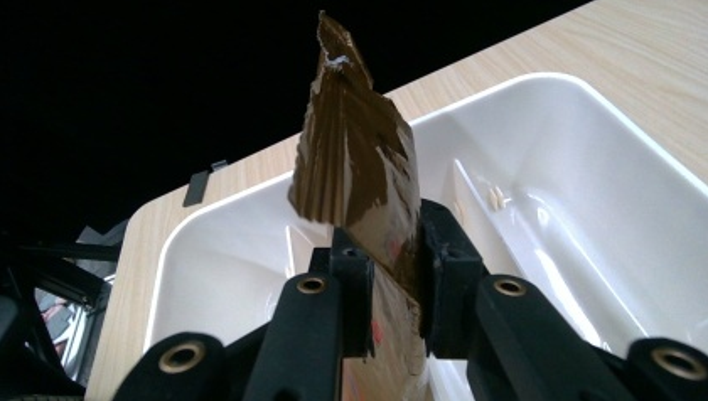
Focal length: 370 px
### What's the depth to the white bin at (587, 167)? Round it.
19 cm, roughly.

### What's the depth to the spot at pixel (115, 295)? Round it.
33 cm, roughly.

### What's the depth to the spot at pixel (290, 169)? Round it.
36 cm, roughly.

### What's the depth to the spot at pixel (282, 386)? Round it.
5 cm, roughly.

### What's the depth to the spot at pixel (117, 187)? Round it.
114 cm, roughly.

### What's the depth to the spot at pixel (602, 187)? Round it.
18 cm, roughly.

